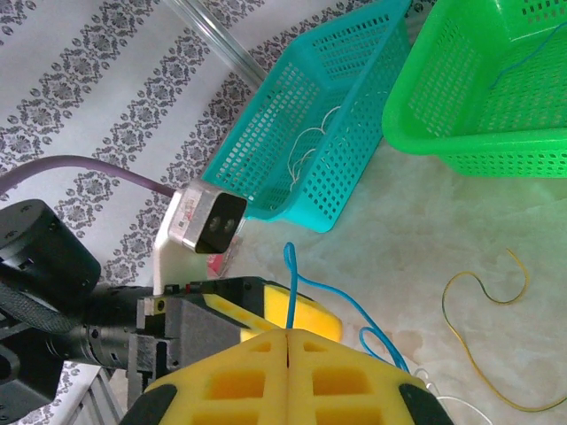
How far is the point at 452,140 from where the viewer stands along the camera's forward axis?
0.28 metres

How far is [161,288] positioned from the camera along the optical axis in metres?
0.21

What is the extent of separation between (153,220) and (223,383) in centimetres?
72.7

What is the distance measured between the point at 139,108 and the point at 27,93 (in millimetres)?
187

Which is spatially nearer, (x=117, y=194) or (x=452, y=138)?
(x=452, y=138)

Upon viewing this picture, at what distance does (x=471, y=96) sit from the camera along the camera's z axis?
1.310ft

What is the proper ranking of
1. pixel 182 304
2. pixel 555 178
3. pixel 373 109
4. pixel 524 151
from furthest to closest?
pixel 373 109
pixel 555 178
pixel 524 151
pixel 182 304

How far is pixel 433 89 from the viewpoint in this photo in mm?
377

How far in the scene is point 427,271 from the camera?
0.34 meters

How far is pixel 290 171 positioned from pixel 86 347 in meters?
0.43

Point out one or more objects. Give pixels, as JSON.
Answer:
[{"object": "blue cable", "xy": [295, 277]}]

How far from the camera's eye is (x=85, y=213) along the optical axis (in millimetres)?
664

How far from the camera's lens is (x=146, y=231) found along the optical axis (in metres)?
0.74

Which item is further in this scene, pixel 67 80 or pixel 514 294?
pixel 67 80

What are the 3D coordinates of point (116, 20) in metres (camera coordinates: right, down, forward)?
(-0.322, -0.377, 0.664)

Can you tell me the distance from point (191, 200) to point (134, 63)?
0.61 m

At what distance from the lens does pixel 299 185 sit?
0.38 meters

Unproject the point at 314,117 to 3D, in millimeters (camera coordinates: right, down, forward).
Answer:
(56, -181, 638)
